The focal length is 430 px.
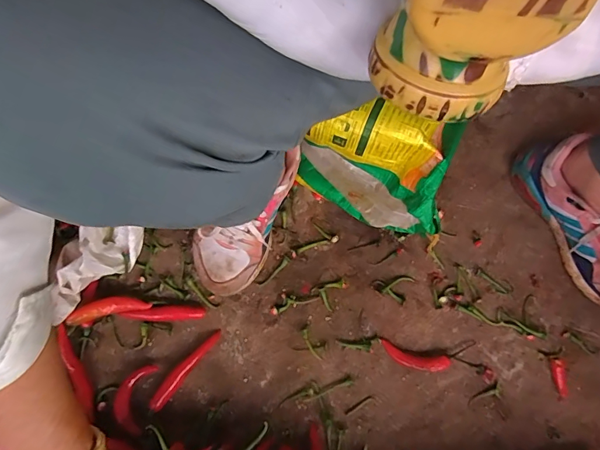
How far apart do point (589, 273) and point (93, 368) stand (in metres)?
0.63

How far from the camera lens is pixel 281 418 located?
0.52m

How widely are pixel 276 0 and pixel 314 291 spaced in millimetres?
447

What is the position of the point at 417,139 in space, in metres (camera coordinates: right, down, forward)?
(0.131, -0.095, 0.480)

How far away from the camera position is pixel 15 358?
28.3cm

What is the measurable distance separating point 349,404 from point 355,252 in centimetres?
19.0

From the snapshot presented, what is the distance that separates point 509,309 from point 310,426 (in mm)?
295

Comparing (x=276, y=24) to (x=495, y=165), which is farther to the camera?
(x=495, y=165)

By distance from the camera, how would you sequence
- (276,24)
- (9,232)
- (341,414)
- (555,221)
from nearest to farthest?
(276,24)
(9,232)
(341,414)
(555,221)

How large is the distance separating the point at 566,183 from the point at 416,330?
10.04 inches

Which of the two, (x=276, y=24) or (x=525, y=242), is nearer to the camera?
(x=276, y=24)

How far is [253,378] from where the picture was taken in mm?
532

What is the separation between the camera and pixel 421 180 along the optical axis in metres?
0.49

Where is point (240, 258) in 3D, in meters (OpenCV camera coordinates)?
(-0.073, 0.041, 0.526)

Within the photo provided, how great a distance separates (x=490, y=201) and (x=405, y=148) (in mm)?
194

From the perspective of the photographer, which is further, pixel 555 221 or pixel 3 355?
pixel 555 221

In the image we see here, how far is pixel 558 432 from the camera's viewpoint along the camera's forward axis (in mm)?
517

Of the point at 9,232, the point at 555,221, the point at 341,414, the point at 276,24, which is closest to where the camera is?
the point at 276,24

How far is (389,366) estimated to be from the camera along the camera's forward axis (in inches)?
21.32

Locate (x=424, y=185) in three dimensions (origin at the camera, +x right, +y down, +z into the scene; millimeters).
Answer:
(141, -45, 490)

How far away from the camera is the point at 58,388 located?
32.1cm

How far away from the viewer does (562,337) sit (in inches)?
21.69

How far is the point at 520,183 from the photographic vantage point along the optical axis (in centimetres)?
59.3
